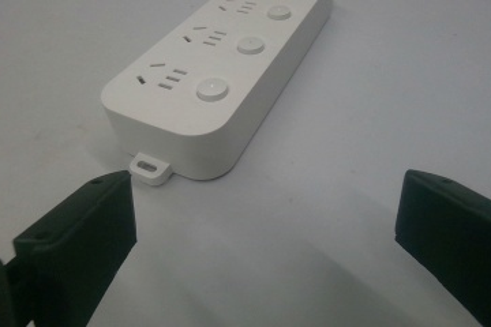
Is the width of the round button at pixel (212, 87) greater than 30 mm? no
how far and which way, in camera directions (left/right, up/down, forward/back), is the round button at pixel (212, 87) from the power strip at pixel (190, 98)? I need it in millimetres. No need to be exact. right: 10 mm, up: 5 mm, forward: 1 mm
